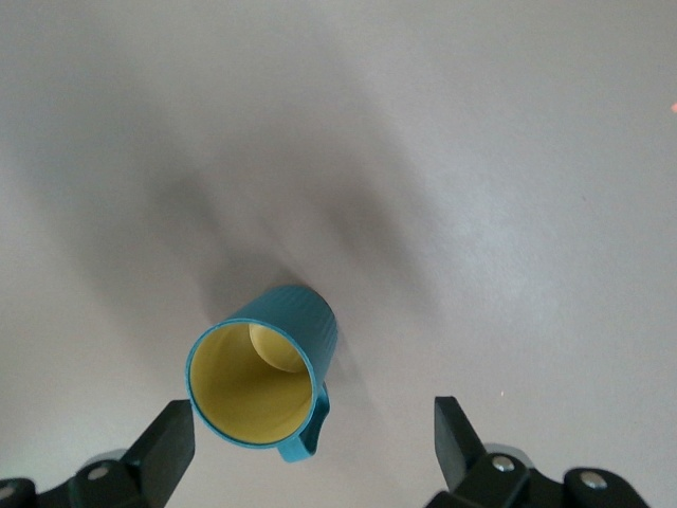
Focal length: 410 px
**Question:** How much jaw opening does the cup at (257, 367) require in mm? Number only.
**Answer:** 83

